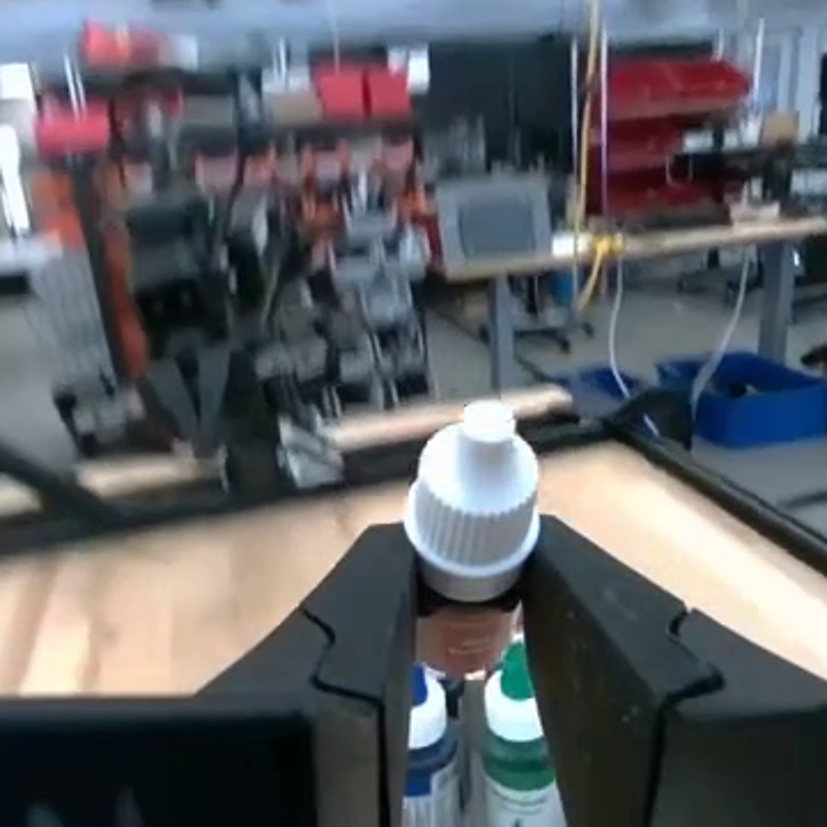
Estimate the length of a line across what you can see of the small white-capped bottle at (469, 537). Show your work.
True span ≈ 1.6 cm
Edge pixels: (412, 540), (539, 535)
Apparent span = √((539 - 412)² + (540 - 535)²) = 127 px
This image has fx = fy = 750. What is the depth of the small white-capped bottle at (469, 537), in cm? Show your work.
Distance from the camera = focal length · true span / apparent span = 750 · 1.6 / 127 = 9.4 cm
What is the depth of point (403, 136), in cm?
215.3
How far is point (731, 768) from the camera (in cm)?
5.0
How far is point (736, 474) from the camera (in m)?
2.428
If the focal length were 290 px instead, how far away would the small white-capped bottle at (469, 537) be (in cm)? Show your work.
Distance from the camera = focal length · true span / apparent span = 290 · 1.6 / 127 = 3.7 cm
